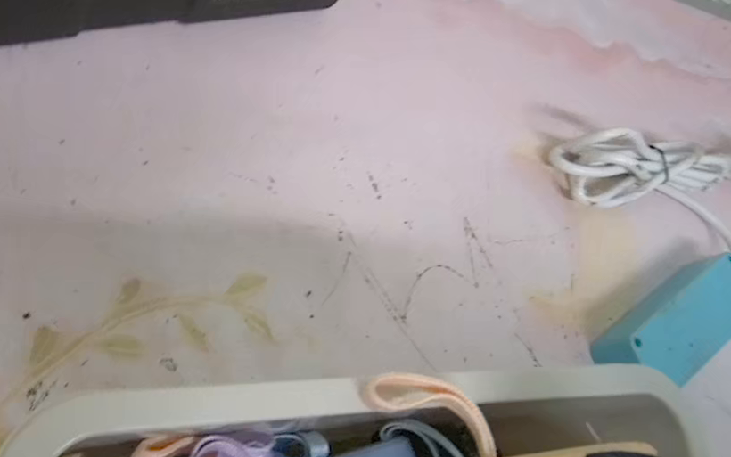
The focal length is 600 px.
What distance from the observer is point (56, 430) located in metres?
0.147

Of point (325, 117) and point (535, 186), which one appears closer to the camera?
point (325, 117)

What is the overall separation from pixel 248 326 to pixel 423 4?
0.303 metres

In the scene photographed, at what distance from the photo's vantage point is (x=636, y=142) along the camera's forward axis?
0.551 meters

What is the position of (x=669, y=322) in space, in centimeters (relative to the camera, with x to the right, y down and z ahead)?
(20.6, 6.9, 52.4)

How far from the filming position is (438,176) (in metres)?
0.487

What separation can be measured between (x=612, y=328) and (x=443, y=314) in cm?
15.0

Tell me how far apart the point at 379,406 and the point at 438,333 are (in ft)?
0.759

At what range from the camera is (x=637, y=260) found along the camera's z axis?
583 mm

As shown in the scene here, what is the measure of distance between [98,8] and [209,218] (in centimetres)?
12.9

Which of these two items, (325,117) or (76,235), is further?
(325,117)

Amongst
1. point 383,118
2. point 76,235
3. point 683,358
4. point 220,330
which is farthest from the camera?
point 683,358

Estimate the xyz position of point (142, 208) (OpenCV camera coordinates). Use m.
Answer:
(-0.129, -0.013, 0.339)

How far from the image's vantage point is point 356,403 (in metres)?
0.206

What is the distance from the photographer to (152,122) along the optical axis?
0.362 meters

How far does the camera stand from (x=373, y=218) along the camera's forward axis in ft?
1.441

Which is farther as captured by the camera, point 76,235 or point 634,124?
point 634,124

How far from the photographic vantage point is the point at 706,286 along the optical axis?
564mm

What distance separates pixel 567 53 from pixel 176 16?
36.6 cm

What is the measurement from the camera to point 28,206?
0.299 m

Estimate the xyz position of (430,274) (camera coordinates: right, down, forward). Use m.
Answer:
(0.039, 0.031, 0.451)

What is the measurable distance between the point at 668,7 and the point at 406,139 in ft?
1.256

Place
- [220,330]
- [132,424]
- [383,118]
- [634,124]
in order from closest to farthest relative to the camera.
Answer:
[132,424] → [220,330] → [383,118] → [634,124]
